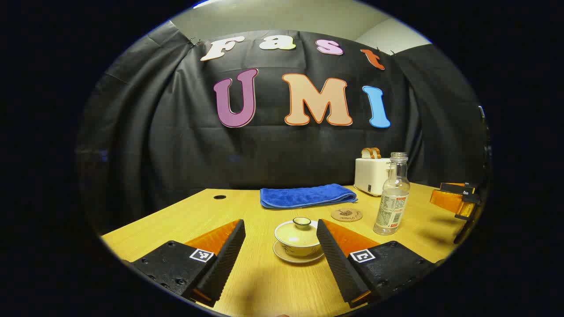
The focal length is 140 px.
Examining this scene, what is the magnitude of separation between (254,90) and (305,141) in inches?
14.62

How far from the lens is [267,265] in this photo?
16.1 cm

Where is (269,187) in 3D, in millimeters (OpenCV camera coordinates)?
(-56, 143, 669)

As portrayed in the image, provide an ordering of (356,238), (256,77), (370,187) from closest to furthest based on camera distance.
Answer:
(356,238) → (370,187) → (256,77)

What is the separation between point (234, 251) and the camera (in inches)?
3.70

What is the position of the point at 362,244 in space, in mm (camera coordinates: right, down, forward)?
(66, 75, 80)

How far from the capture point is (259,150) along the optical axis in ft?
2.098

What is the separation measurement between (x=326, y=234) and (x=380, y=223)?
0.641ft

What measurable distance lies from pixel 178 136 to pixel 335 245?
79.5cm

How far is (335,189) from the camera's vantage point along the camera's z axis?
0.512 meters

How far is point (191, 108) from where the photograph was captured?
1.942ft

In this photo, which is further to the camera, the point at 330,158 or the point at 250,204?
the point at 330,158

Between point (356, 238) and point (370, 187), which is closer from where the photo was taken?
point (356, 238)

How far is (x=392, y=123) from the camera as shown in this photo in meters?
0.606

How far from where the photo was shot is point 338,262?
6.7 centimetres

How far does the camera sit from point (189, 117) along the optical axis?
0.598 metres

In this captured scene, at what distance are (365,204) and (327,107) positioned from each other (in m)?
0.515

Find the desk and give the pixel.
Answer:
(246, 281)
